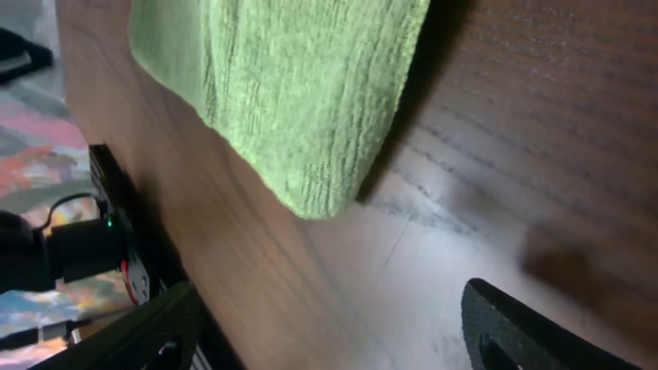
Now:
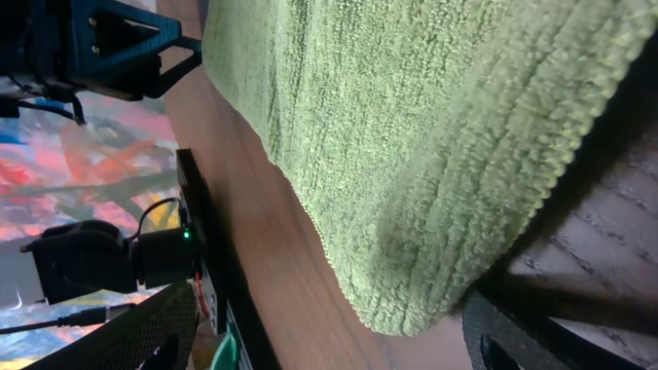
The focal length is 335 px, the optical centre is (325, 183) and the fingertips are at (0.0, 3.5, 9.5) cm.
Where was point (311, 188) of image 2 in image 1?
[247, 136]
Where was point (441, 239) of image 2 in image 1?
[348, 120]
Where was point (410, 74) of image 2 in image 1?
[324, 27]
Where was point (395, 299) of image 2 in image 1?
[320, 180]
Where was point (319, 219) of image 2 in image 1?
[256, 158]
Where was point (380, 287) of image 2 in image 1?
[309, 174]
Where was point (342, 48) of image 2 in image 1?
[271, 14]
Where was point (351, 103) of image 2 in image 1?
[279, 57]
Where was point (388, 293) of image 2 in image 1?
[315, 176]
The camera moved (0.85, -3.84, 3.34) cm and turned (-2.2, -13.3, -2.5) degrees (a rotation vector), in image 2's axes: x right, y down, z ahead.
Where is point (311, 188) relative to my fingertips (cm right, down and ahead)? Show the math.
Match in image 1: (247, 136)
Lens distortion: small
Without the rotation = (247, 136) rotated by (2.2, 13.3, 2.5) degrees = (328, 123)
Parallax in y = 123 - 188 = -65 px
Pixels from centre = 123 - 183 = -60 px
Depth = (focal length × move down - pixels from centre × move ahead) / parallax = (335 × (-3.84) - (-60) × 3.34) / (-65) = (-1286.4 - (-200.4)) / (-65) = -1086 / (-65) = 16.7 cm
Right of the camera = (x - centre x) × depth / focal length = (311 - 325) × 16.7 / 335 = -0.7 cm
Down from the camera = (y - centre y) × depth / focal length = (188 - 183) × 16.7 / 335 = 0.2 cm
Offset = (right, down, depth) - fingertips = (-0.7, 0.2, 16.7) - (0.0, 3.5, 9.5) = (-0.7, -3.3, 7.2) cm
Would the fingertips close on that exact spot? no
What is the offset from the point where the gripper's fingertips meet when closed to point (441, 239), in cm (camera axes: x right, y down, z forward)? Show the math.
Match in image 1: (348, 120)
Lens distortion: small
Without the rotation = (348, 120) rotated by (2.2, 13.3, 2.5) degrees = (433, 106)
Parallax in y = 106 - 239 = -133 px
Pixels from centre = 106 - 183 = -77 px
Depth = (focal length × move down - pixels from centre × move ahead) / parallax = (335 × (-3.84) - (-77) × 3.34) / (-133) = (-1286.4 - (-257.18)) / (-133) = -1029.22 / (-133) = 7.7 cm
Right of the camera = (x - centre x) × depth / focal length = (441 - 325) × 7.7 / 335 = 2.7 cm
Down from the camera = (y - centre y) × depth / focal length = (239 - 183) × 7.7 / 335 = 1.3 cm
Offset = (right, down, depth) - fingertips = (2.7, 1.3, 7.7) - (0.0, 3.5, 9.5) = (2.7, -2.2, -1.8) cm
Would the fingertips close on that exact spot? no
